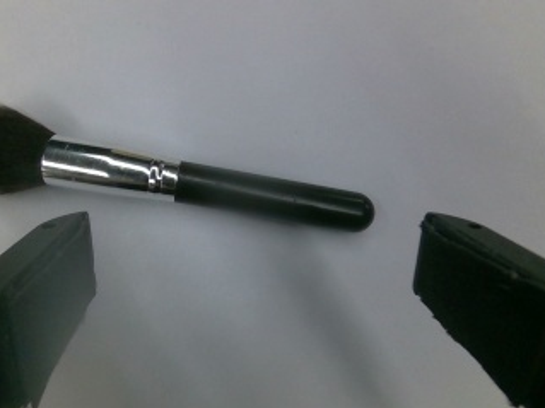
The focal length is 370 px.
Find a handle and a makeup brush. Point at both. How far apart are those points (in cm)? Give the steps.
Handle: pixel (212, 186), depth ≈ 14.4 cm
Makeup brush: pixel (12, 156), depth ≈ 13.6 cm
Gap in the image plane ≈ 7.4 cm
Depth gap = 14.4 - 13.6 = 0.8 cm
Distance = √(gap in the image plane² + depth gap²) = √(7.4² + 0.8²) = 7.4 cm
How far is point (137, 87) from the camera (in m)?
0.16
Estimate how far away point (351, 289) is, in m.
0.16
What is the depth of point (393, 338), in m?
0.15
